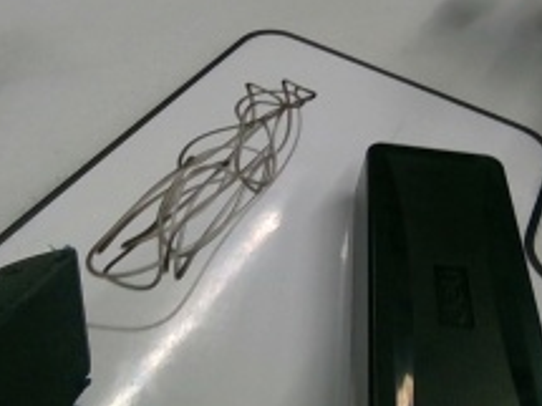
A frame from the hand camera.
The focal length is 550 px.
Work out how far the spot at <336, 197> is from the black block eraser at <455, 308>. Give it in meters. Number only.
0.077
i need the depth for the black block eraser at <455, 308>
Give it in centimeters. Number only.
14.7
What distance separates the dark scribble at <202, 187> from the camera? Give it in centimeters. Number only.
21.3
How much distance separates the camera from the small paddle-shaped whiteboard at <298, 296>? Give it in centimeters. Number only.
18.2
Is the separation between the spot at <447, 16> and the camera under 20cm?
No.
